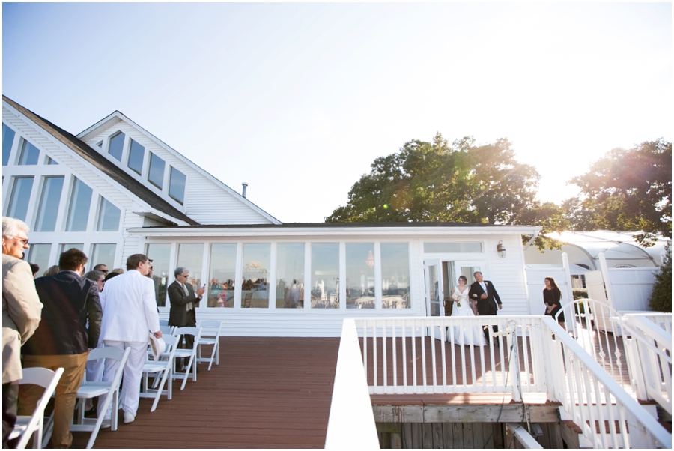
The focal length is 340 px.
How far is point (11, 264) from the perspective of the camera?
2346mm

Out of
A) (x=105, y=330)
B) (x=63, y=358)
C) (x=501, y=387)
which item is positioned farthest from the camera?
(x=501, y=387)

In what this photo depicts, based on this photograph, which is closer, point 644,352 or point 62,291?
point 62,291

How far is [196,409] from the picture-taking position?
162 inches

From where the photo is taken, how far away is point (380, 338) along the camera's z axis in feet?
28.1

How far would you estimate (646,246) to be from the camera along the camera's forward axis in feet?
54.1

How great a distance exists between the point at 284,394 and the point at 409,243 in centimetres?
570

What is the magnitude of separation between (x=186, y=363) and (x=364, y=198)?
19.7 meters

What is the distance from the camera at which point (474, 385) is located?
450cm

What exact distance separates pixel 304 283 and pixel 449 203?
572 inches

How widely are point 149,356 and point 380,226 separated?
6.51 meters

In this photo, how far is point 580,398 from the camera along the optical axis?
350 cm

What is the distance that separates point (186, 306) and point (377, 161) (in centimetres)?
2161

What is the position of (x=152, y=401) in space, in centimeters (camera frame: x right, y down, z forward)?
(-240, 228, 443)

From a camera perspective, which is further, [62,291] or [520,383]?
[520,383]

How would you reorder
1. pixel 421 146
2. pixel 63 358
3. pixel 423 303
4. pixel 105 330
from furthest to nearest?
1. pixel 421 146
2. pixel 423 303
3. pixel 105 330
4. pixel 63 358

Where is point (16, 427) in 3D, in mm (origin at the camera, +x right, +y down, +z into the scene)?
(-2364, 1487, 2508)

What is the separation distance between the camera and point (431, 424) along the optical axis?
15.1 feet

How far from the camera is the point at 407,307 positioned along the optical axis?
9.02 metres

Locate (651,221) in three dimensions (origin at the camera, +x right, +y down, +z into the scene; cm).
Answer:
(1460, -19, 1582)

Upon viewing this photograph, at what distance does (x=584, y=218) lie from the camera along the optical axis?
27.5 m

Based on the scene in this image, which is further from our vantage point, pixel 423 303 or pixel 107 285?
pixel 423 303

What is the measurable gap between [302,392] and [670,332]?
493 cm
